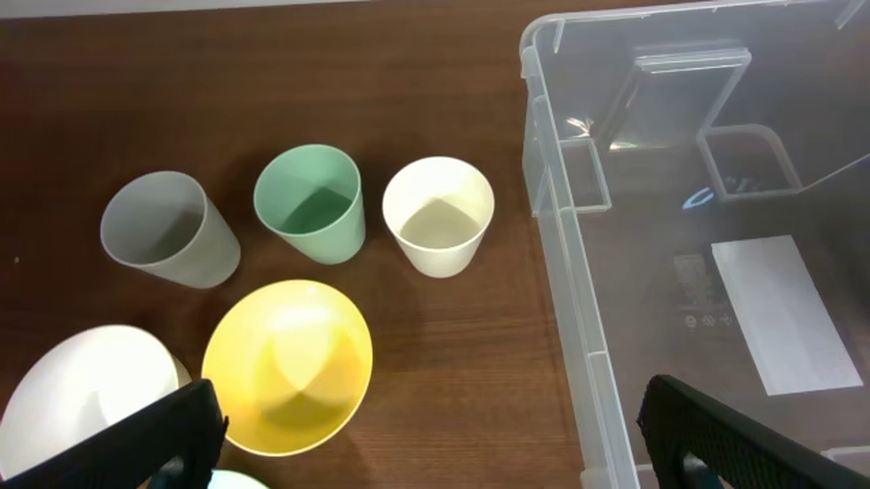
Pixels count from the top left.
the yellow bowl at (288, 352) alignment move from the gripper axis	4.6 inches to the left; 6.2 inches down
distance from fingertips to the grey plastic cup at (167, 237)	13.6 inches
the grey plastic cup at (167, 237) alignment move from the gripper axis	8.7 inches to the left; 3.1 inches down
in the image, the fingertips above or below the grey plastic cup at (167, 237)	below
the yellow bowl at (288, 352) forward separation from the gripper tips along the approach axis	8.1 inches
